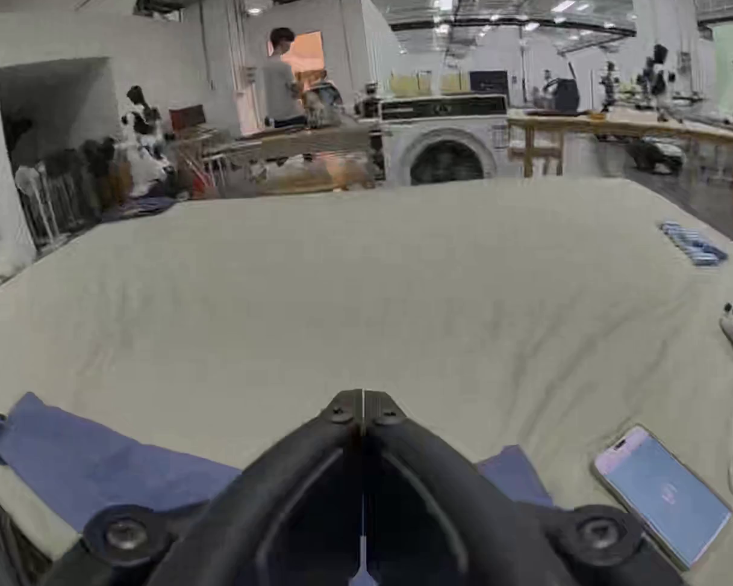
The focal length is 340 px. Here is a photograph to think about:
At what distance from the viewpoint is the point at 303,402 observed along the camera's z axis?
373mm

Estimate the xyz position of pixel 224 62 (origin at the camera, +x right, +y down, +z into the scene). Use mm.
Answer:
(-2635, -4127, 4918)

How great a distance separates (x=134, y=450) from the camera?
0.302 metres

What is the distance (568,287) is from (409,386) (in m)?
0.306

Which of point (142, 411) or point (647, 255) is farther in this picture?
point (647, 255)

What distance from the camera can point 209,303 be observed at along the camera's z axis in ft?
1.844

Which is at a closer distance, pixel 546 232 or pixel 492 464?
pixel 492 464

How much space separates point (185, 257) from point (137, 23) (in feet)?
19.438

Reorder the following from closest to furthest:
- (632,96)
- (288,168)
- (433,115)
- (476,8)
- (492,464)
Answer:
1. (492,464)
2. (433,115)
3. (288,168)
4. (632,96)
5. (476,8)

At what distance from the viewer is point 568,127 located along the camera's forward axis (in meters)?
1.287

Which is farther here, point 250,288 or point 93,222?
point 93,222

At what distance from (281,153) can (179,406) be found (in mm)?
1614

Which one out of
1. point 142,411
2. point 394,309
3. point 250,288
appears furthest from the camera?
point 250,288

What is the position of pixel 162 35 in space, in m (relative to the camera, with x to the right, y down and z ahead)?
(-3.564, -4.280, 4.008)

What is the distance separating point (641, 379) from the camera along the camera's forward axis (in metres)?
0.306

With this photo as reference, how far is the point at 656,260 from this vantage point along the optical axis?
1.618 ft

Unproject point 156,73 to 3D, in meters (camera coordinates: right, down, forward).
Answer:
(-3.523, -3.512, 4.151)

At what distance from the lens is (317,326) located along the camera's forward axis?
0.487 m

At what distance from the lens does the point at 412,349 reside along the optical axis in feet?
1.399

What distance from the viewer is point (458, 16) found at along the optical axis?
6025mm

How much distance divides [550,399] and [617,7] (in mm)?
9547

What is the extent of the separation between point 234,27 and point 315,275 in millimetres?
6762

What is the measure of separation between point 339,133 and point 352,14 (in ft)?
17.590
